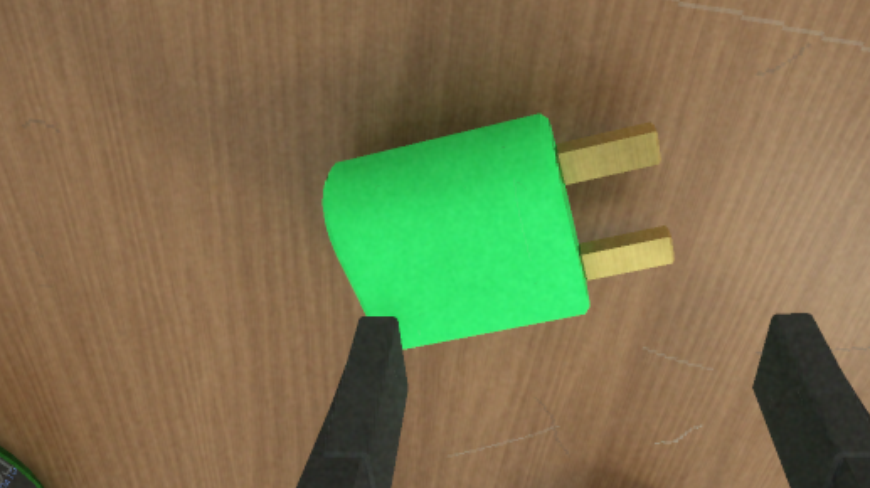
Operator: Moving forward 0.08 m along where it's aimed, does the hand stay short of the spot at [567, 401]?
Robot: No.
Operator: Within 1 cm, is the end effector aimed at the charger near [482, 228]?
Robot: No.
